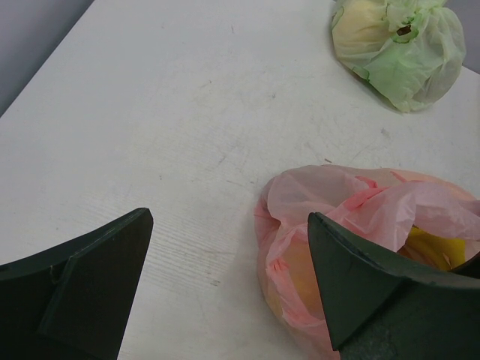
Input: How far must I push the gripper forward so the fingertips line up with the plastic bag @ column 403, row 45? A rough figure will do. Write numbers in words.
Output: Thirty-six centimetres
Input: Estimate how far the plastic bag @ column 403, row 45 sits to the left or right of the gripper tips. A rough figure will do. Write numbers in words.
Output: Twenty-five centimetres right
